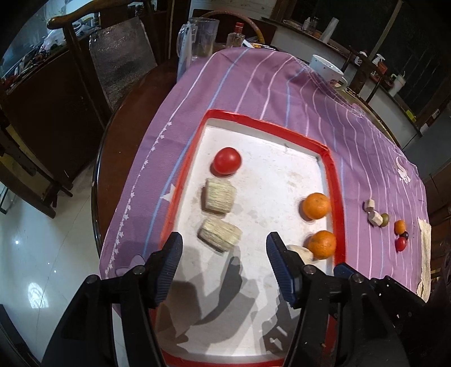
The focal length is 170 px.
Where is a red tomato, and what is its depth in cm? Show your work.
Location: (227, 161)
Endpoints: (215, 155), (237, 170)
Size in pixels = sqrt((237 - 215)^2 + (170 - 155)^2) = 27 px
Actual size: about 3.0 cm
Depth = focal length * actual size / size in pixels = 170 * 3.0 / 27 = 18.9 cm
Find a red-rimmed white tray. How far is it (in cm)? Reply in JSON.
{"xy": [336, 194], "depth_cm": 20.6}
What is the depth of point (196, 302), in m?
0.143
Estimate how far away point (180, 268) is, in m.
0.155
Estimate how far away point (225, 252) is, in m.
0.170
